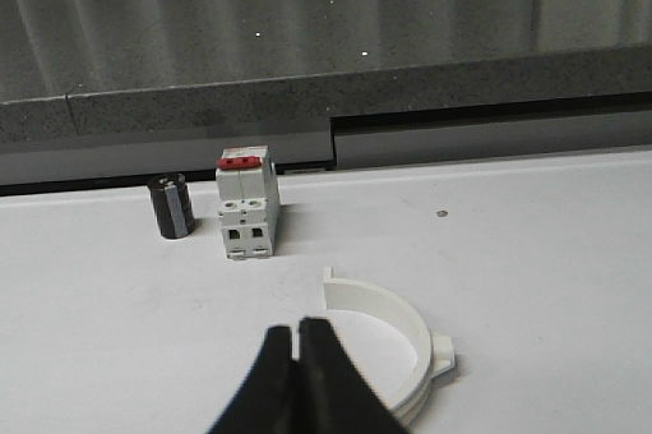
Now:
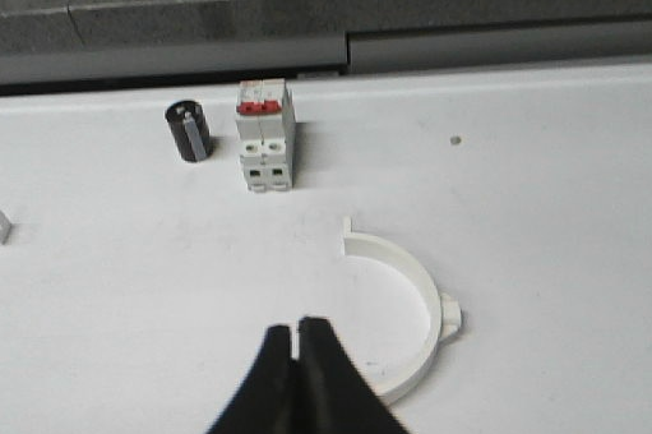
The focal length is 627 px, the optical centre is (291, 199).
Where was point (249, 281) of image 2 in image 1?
[219, 335]
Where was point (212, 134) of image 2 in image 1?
[195, 216]
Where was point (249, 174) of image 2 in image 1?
[228, 236]
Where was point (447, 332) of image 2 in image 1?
[439, 367]
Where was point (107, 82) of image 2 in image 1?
[98, 180]
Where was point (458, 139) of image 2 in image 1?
[445, 213]
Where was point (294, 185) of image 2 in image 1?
[274, 253]
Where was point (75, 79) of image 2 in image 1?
[67, 178]
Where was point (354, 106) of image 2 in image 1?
[339, 190]
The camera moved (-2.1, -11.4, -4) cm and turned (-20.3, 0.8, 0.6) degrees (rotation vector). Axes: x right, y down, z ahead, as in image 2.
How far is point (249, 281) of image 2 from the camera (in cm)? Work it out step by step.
Match in image 1: (219, 335)
Lens distortion: small
Without the rotation = (219, 335) rotated by (20.3, -0.8, -0.6) degrees = (211, 111)
Disparity in y = 111 − 281 = -170 px
Pixels from centre = 111 − 199 = -88 px
Depth = (focal length × move down − pixels from centre × move ahead) / disparity = (627 × (-11.4) − (-88) × (-4)) / (-170) = (-7147.8 − 352) / (-170) = -7499.8 / (-170) = 44.1 cm
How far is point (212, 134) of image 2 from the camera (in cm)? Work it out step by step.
Match in image 1: (195, 216)
Lens distortion: small
Without the rotation = (195, 216) rotated by (20.3, -0.8, -0.6) degrees = (179, -13)
Disparity in y = -13 − 134 = -147 px
Pixels from centre = -13 − 199 = -212 px
Depth = (focal length × move down − pixels from centre × move ahead) / disparity = (627 × (-11.4) − (-212) × (-4)) / (-147) = (-7147.8 − 848) / (-147) = -7995.8 / (-147) = 54.4 cm
